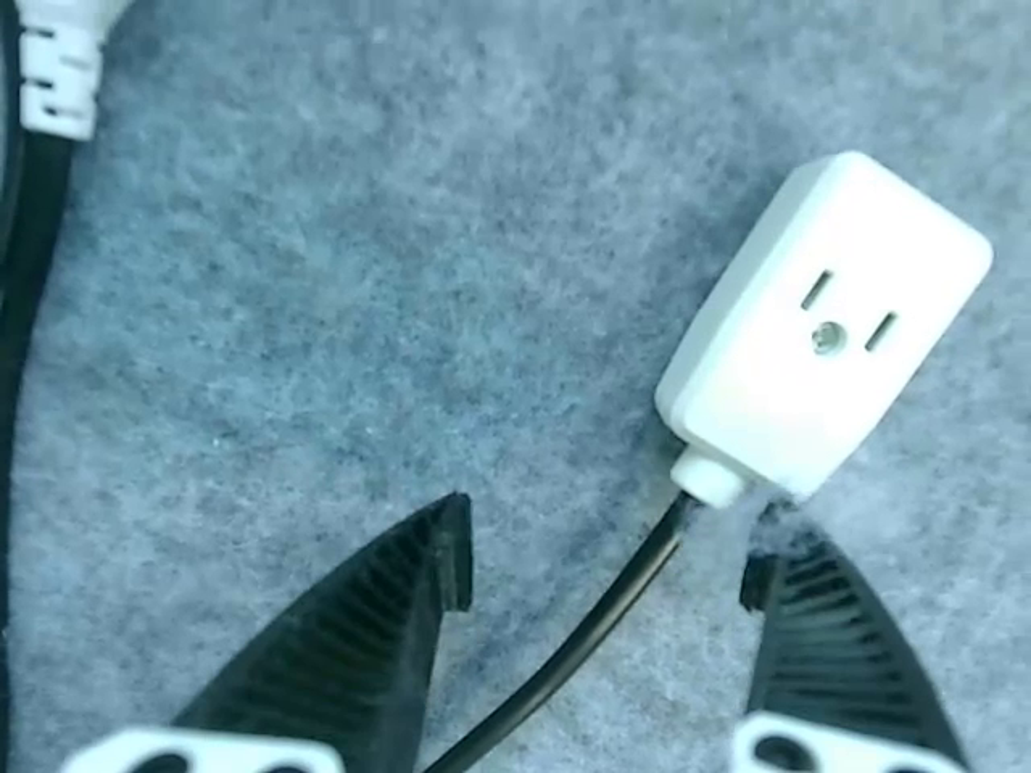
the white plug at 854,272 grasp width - 32 mm
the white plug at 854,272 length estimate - 56 mm
